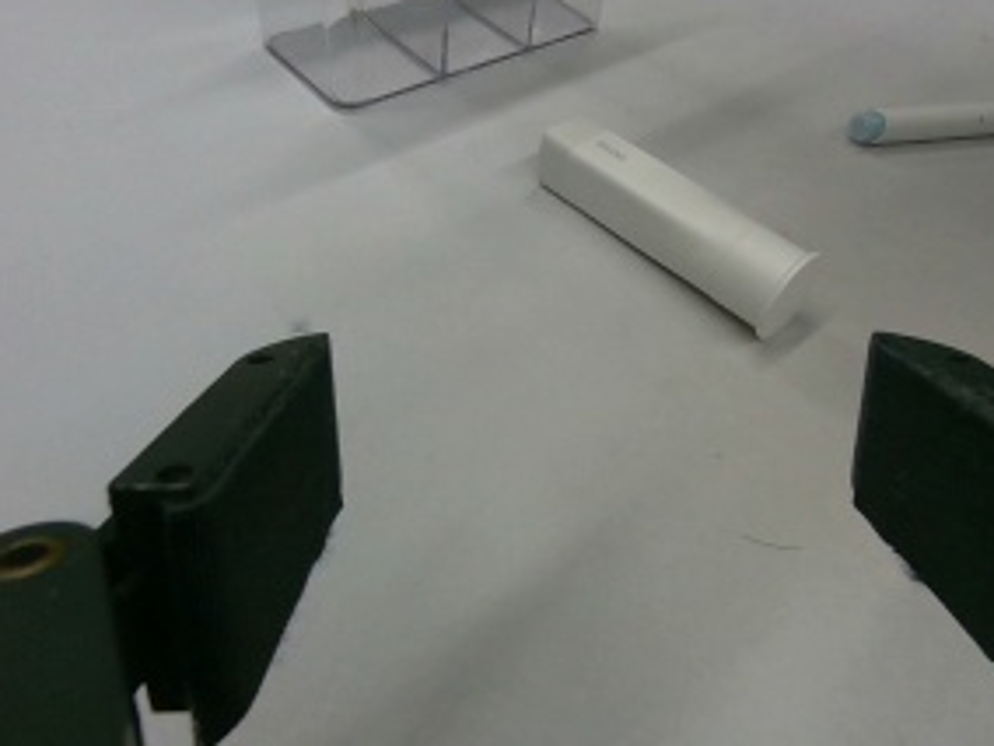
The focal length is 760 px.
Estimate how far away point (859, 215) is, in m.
0.255
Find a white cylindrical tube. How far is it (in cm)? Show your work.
Position in the image: (638, 197)
Opposite edges: (541, 149), (800, 301)
Size in the image = sqrt((800 - 541)**2 + (301 - 149)**2) = 300 px
Real size ~ 9.0 cm
Depth = focal length * real size / size in the image = 760 * 9.0 / 300 = 22.8 cm
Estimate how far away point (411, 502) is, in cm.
16.5
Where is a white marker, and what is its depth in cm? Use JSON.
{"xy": [929, 124], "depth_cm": 28.4}
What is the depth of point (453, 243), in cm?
22.3
